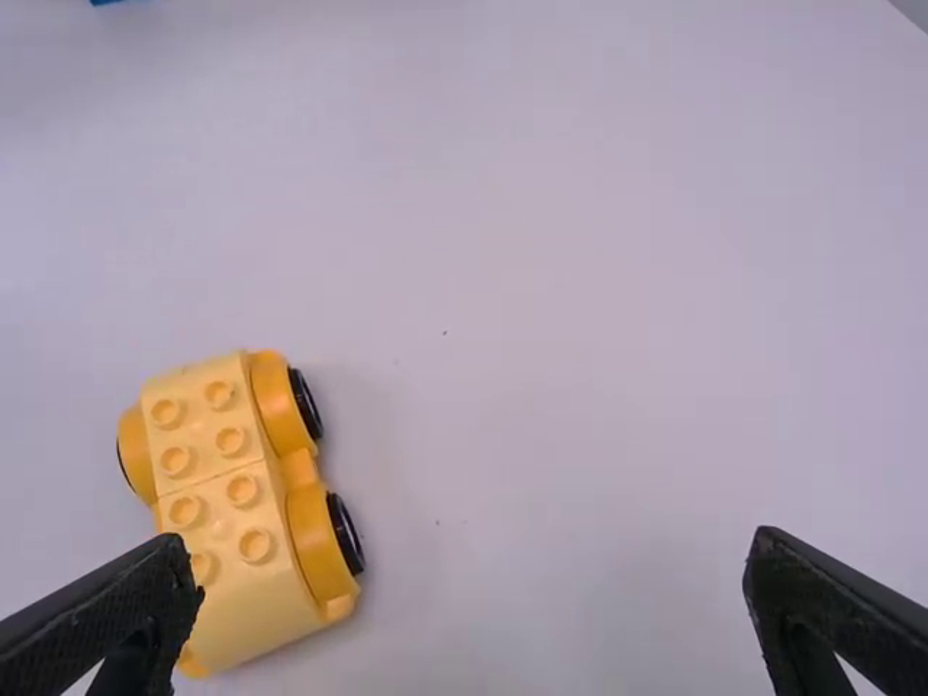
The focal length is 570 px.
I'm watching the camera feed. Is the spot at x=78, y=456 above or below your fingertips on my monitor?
Above

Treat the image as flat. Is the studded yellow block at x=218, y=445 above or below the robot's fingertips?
Above

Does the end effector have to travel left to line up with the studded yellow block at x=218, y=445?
Yep

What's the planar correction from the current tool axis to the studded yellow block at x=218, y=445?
73 mm to the left / 23 mm down

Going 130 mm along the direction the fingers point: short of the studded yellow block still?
Nope

